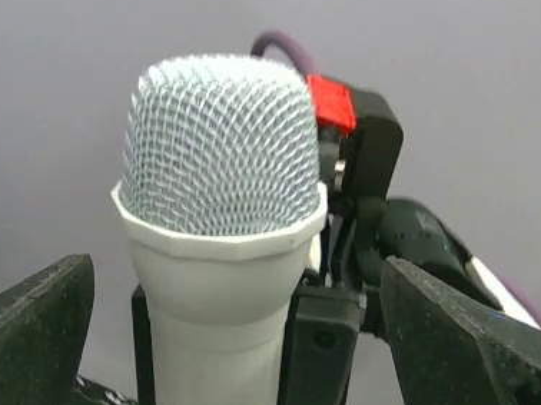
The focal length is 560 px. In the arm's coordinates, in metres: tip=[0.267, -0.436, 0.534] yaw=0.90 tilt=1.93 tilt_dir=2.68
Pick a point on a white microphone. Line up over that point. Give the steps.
White microphone: pixel (219, 196)
Spot straight below the gripper: (235, 269)
Error right in the picture ≈ -0.017 m
Error up in the picture ≈ -0.020 m, ignoring height (the point only appears above the landing spot because of the viewpoint)
Picture right, in the arm's axes = (cos(yaw), sin(yaw)) = (cos(0.90), sin(0.90)) = (0.622, 0.783)
Picture up, in the arm's axes = (-sin(yaw), cos(yaw)) = (-0.783, 0.622)
Move = error right · picture right + error up · picture up = -0.017 · (0.622, 0.783) + (-0.020) · (-0.783, 0.622) = (0.005, -0.026) m
Target = tip + move = (0.267, -0.436) + (0.005, -0.026) = (0.272, -0.462) m
Distance to move = √(0.005² + (-0.026)²) = 0.026 m
Already lined up (within 0.02 m)? 0.026 ≥ 0.02, so no
